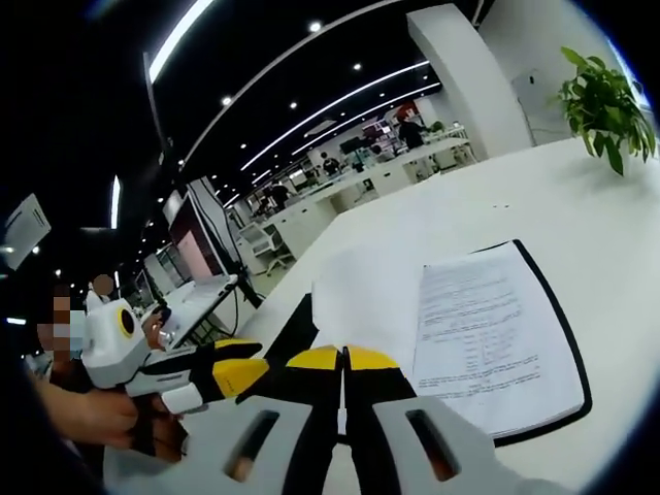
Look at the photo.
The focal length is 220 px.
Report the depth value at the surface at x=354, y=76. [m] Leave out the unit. 3.668
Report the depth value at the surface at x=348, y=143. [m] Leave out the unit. 5.259
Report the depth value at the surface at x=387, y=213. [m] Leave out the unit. 0.788
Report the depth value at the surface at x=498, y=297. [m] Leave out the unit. 0.219
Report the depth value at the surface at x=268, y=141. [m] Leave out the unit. 4.860
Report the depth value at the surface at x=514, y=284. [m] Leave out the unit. 0.218
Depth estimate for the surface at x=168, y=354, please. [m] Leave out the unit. 0.152
